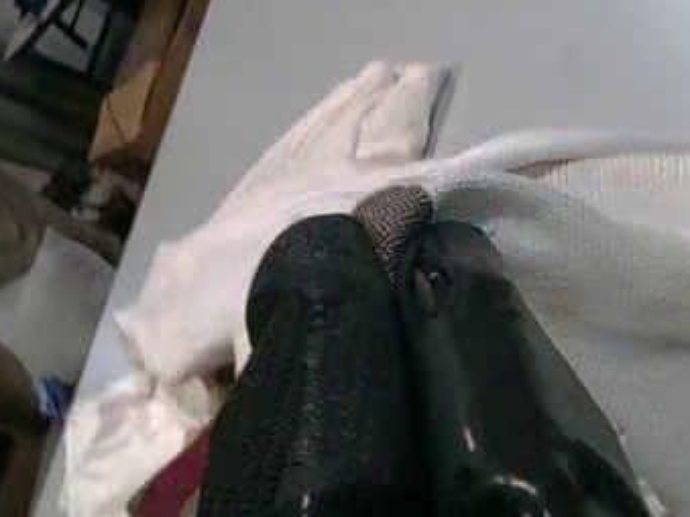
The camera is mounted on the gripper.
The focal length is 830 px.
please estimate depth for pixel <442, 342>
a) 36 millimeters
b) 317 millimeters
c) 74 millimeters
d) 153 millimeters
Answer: c
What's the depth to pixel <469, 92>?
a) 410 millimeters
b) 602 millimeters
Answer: a
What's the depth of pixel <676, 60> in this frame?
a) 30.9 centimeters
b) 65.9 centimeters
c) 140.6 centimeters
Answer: a
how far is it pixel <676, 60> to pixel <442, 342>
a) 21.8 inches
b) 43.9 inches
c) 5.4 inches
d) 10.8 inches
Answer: d
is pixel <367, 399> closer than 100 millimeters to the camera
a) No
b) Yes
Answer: b
